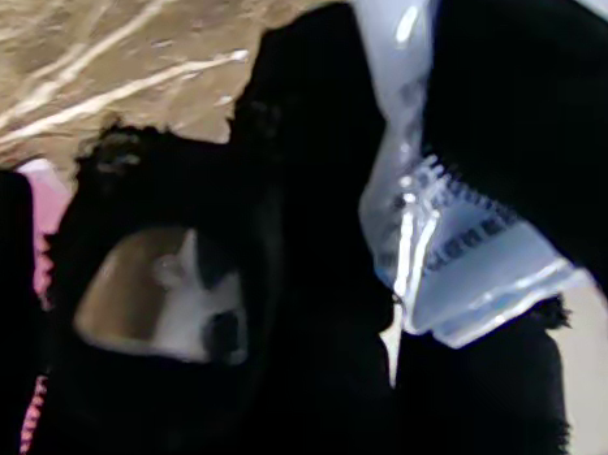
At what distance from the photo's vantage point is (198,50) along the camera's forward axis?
8.67 inches

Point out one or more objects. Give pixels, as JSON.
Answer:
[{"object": "pink bottle", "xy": [46, 211]}]

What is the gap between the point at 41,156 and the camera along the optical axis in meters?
0.205

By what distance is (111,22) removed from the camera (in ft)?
0.579

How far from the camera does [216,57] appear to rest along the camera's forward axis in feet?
0.762

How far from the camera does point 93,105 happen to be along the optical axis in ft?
0.663

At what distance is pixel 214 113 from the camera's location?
0.266 meters
